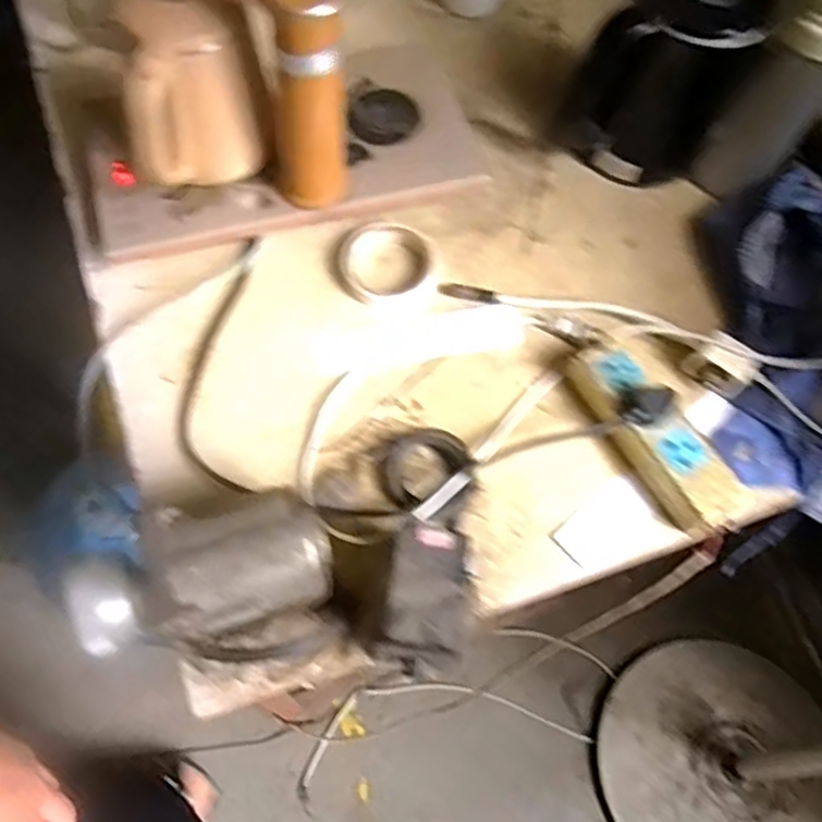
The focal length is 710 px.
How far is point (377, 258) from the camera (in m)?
0.674
